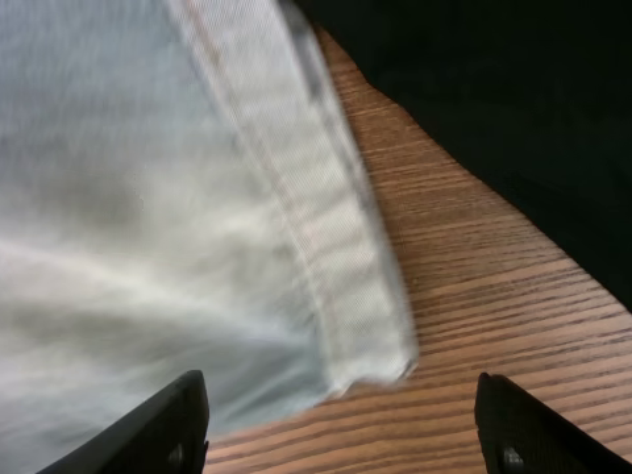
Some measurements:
distance camera to point column 457, row 158: 16.1 centimetres
point column 191, row 329 depth value: 19.3 centimetres
point column 271, row 75 observed depth: 16.1 centimetres
sensor-to-point column 421, row 198 distance: 16.8 centimetres
point column 271, row 75 to point column 149, row 362 straight line: 13.7 centimetres
